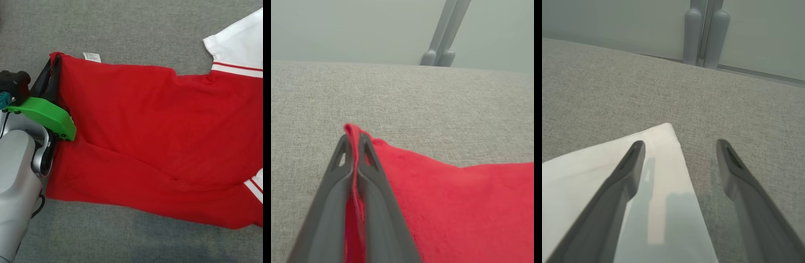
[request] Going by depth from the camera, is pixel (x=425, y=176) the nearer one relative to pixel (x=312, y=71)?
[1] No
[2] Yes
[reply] 2
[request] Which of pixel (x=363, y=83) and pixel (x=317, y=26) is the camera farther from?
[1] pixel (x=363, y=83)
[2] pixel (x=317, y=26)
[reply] 2
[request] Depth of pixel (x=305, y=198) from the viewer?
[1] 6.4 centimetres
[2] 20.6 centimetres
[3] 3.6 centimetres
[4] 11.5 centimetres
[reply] 4
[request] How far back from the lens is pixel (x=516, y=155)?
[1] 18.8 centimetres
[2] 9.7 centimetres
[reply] 1
